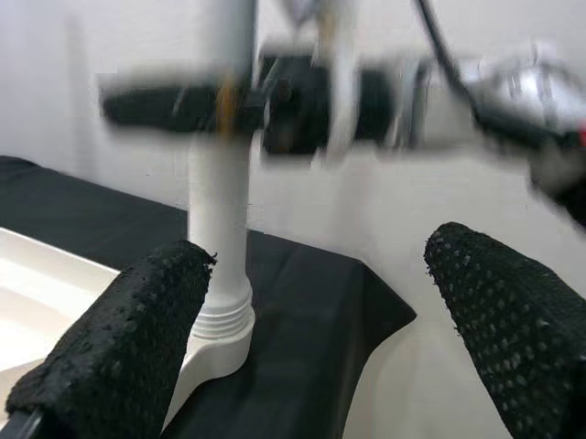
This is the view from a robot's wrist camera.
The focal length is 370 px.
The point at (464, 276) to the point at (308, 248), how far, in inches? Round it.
17 inches
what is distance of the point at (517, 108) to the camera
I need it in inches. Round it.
8 inches
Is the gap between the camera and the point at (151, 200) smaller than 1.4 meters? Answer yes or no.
yes
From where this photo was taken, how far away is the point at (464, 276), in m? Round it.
0.09 meters
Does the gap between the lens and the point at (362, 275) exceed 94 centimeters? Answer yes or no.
no
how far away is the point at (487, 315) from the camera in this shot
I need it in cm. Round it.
8 centimeters
